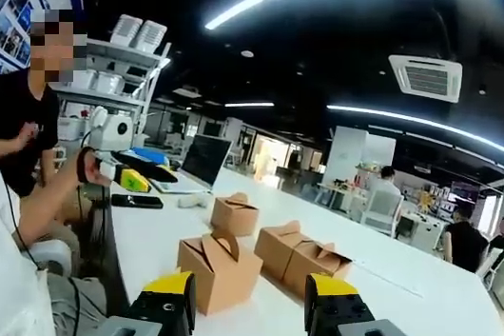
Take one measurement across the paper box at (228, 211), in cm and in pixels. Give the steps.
Actual size ≈ 12.7 cm
Edge pixels: (213, 208), (257, 218)
Size in the image = sqrt((257 - 213)^2 + (218 - 208)^2) = 45 px
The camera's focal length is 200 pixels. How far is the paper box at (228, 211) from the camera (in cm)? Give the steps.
Distance = focal length * actual size / size in the image = 200 * 12.7 / 45 = 56.4 cm
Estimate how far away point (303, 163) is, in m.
5.339
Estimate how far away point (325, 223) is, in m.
0.906
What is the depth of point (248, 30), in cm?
230.3
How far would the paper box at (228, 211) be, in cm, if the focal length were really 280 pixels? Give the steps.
Distance = focal length * actual size / size in the image = 280 * 12.7 / 45 = 79.0 cm
